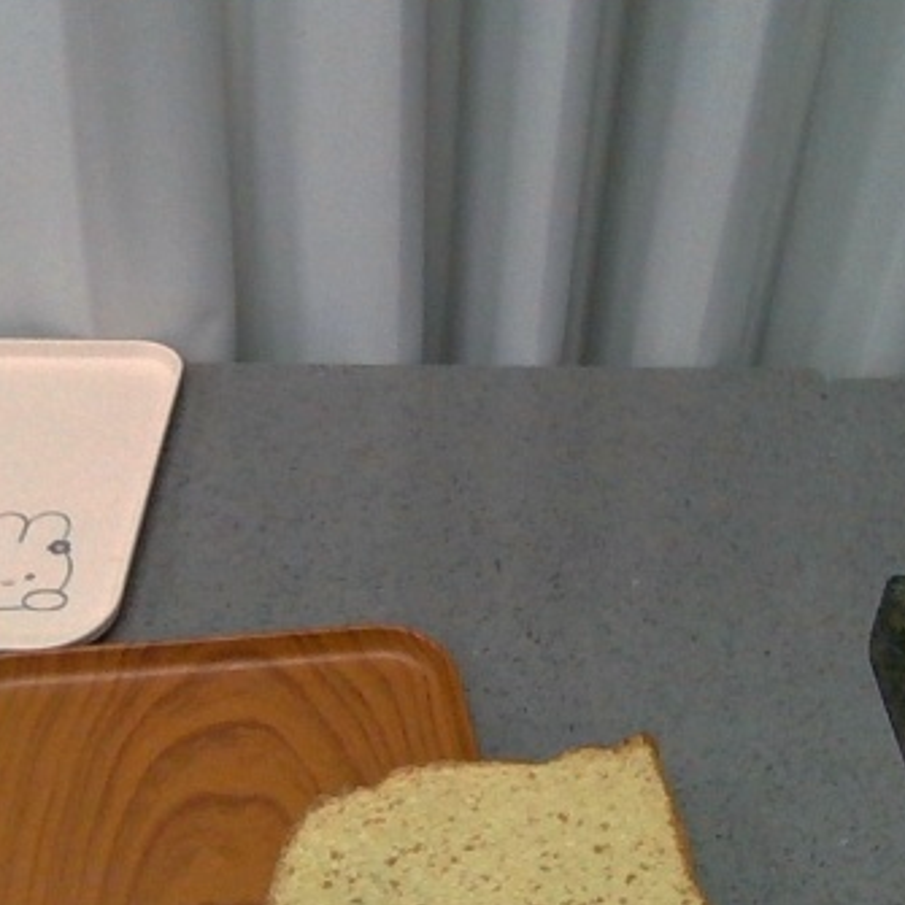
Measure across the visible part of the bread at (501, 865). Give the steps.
Real size ≈ 13.7 cm
Edges: (279, 865), (692, 865)
Size in pixels = 692 - 279 = 413 px
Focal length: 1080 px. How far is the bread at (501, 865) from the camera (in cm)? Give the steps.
Depth = focal length · real size / size in pixels = 1080 · 13.7 / 413 = 35.8 cm
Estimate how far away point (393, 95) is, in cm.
61.1
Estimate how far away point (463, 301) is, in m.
0.705
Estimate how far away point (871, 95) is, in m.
0.638
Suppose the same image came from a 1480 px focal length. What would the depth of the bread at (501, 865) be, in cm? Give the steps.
Depth = focal length · real size / size in pixels = 1480 · 13.7 / 413 = 49.1 cm
